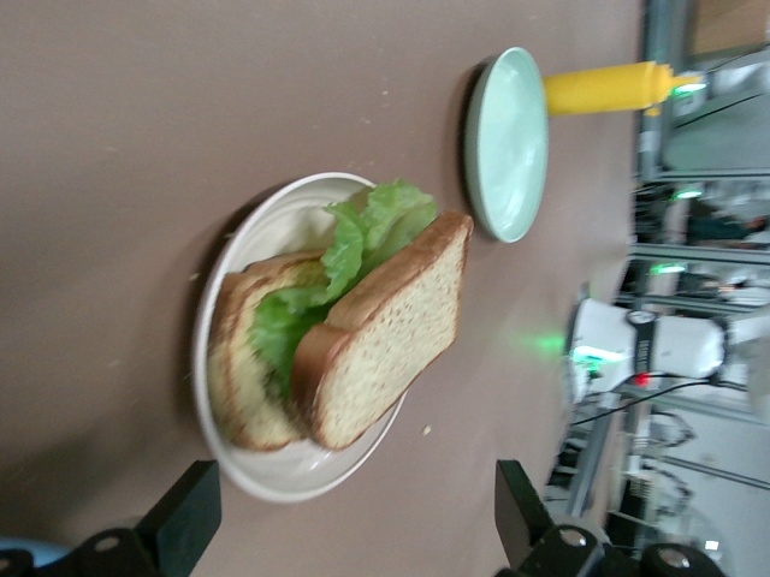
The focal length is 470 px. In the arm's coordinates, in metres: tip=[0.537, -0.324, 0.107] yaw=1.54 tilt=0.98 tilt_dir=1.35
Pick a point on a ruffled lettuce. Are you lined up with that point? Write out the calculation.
Ruffled lettuce: pixel (362, 235)
Spot straight below the gripper: (192, 399)
Gap right in the picture: about 0.098 m
Gap up in the picture: about 0.068 m
Picture right, in the arm's axes = (cos(yaw), sin(yaw)) = (cos(1.54), sin(1.54)) = (0.031, 1.000)
Picture up, in the arm's axes = (-sin(yaw), cos(yaw)) = (-1.000, 0.031)
Move = gap right * picture right + gap up * picture up = 0.098 * (0.031, 1.000) + 0.068 * (-1.000, 0.031) = (-0.065, 0.100) m
New position = tip + move = (0.537, -0.324) + (-0.065, 0.100) = (0.472, -0.224) m
Distance to move = sqrt((-0.065)^2 + 0.100^2) = 0.119 m
Lined up (within 0.02 m)? 0.119 >= 0.02, so no
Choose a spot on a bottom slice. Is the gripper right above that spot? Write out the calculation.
Bottom slice: pixel (242, 362)
Spot straight below the gripper: (192, 399)
Gap right in the picture: about 0.027 m
Gap up in the picture: about 0.010 m
Picture right, in the arm's axes = (cos(yaw), sin(yaw)) = (cos(1.54), sin(1.54)) = (0.031, 1.000)
Picture up, in the arm's axes = (-sin(yaw), cos(yaw)) = (-1.000, 0.031)
Move = gap right * picture right + gap up * picture up = 0.027 * (0.031, 1.000) + 0.010 * (-1.000, 0.031) = (-0.009, 0.027) m
New position = tip + move = (0.537, -0.324) + (-0.009, 0.027) = (0.528, -0.297) m
Distance to move = sqrt((-0.009)^2 + 0.027^2) = 0.028 m
Lined up (within 0.02 m)? 0.028 >= 0.02, so no
